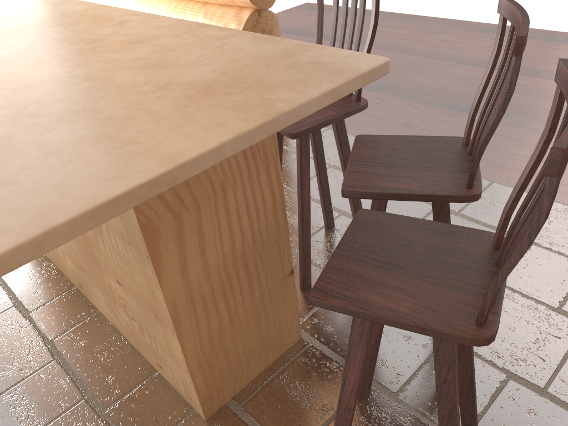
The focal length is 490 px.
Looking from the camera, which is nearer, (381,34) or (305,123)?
(305,123)

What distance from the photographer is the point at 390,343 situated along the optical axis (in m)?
2.10

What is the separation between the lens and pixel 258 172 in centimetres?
161

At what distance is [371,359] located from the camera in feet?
5.63

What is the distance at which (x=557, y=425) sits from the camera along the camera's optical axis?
1.73 metres

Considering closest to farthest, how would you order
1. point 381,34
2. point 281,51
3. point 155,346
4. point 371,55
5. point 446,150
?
point 371,55
point 281,51
point 446,150
point 155,346
point 381,34

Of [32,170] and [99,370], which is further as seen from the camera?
[99,370]

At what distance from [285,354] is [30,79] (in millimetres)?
1419

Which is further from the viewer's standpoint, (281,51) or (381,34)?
(381,34)

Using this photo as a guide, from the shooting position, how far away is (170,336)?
1.68 metres

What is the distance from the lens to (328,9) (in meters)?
6.95

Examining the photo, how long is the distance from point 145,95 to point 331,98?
485 millimetres

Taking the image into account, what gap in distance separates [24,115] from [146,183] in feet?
1.87

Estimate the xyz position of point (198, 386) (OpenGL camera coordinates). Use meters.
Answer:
(-0.31, -0.63, -1.79)

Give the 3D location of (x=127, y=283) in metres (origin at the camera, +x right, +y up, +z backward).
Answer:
(-0.56, -0.25, -1.77)

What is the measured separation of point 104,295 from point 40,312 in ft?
1.78

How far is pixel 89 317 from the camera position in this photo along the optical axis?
95.4 inches

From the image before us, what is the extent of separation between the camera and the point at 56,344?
2299 millimetres

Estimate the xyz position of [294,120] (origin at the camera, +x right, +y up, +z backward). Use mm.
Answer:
(25, 213, -1134)

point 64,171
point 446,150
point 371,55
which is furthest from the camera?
point 446,150

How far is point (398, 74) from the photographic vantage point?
4.64 meters

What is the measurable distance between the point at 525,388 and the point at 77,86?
6.16 feet

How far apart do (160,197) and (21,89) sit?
0.53m
